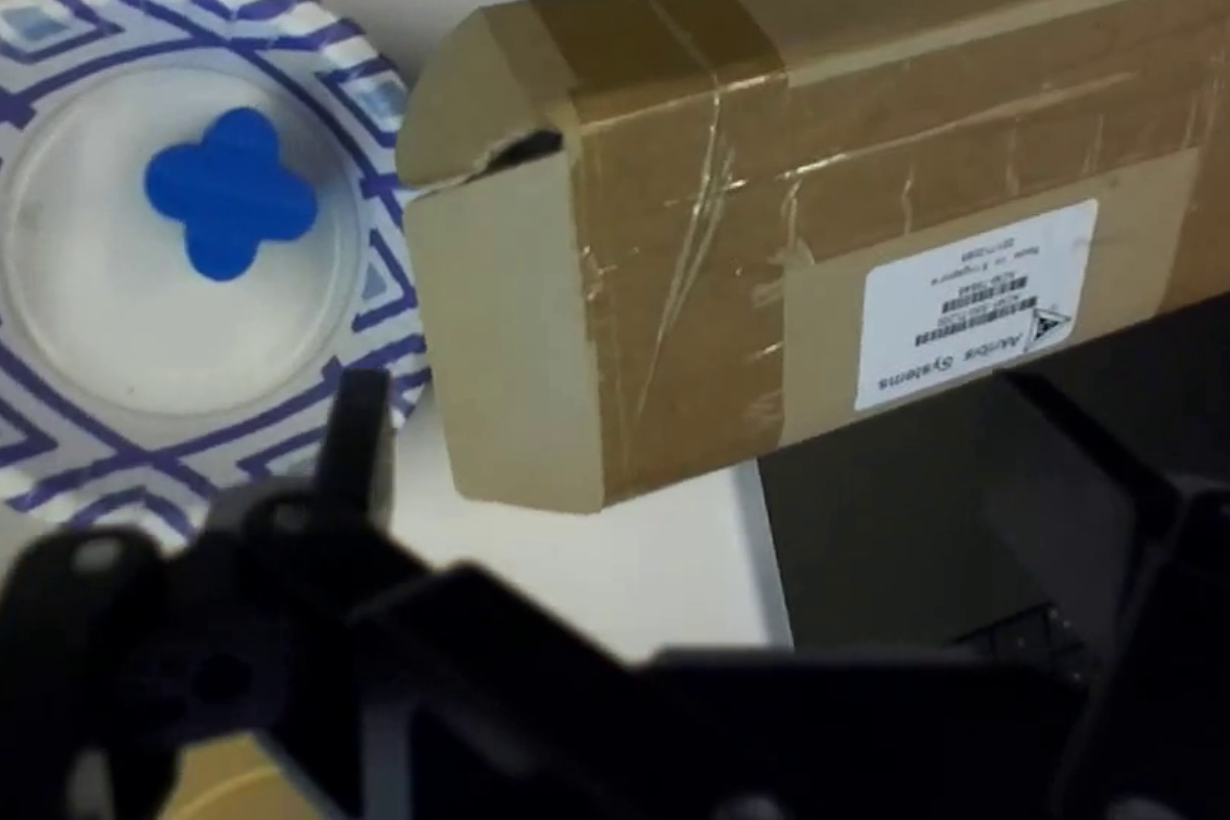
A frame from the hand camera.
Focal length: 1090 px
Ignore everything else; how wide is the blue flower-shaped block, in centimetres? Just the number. 3.1
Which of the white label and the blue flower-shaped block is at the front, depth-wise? blue flower-shaped block
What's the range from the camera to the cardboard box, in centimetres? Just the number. 28.2
